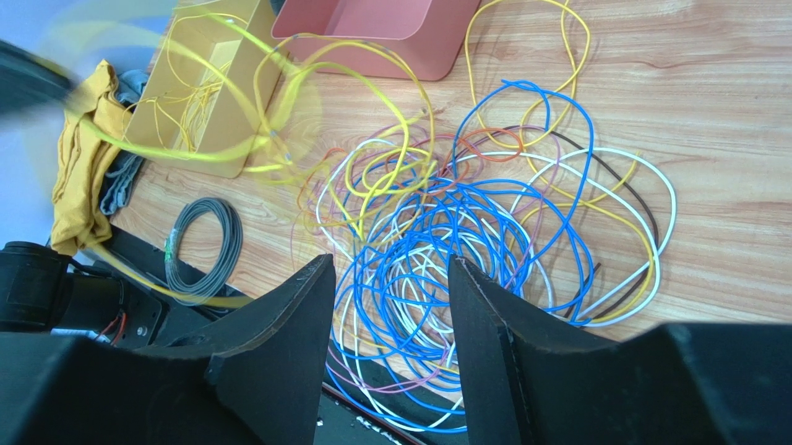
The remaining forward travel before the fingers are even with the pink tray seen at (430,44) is twenty-two centimetres.
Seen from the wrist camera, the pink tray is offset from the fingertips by three centimetres to the right.
